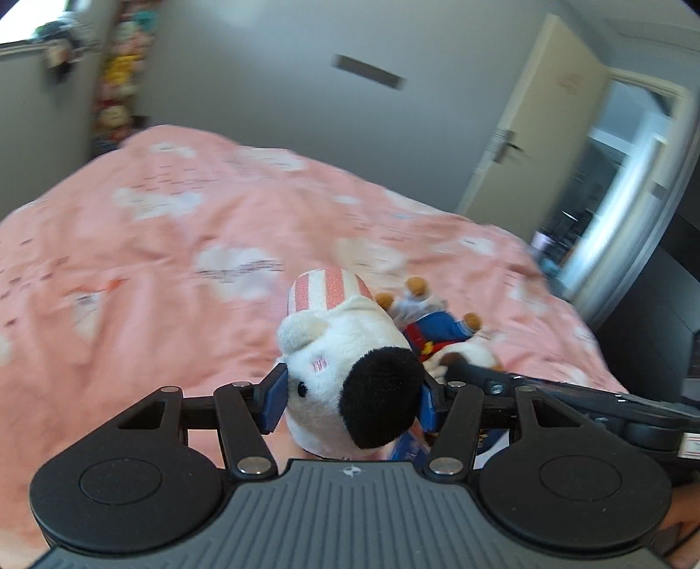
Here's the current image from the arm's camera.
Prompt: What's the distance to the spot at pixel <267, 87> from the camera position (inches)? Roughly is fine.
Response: 63 inches from the camera.

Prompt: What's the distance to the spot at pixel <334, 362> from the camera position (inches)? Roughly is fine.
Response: 5 inches from the camera.

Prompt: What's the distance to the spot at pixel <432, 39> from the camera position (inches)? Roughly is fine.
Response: 59 inches from the camera.

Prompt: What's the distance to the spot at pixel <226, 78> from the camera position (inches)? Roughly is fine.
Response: 60 inches from the camera.

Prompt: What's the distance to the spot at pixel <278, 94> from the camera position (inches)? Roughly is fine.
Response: 65 inches from the camera.

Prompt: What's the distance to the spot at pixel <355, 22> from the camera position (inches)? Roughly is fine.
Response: 56 inches from the camera.

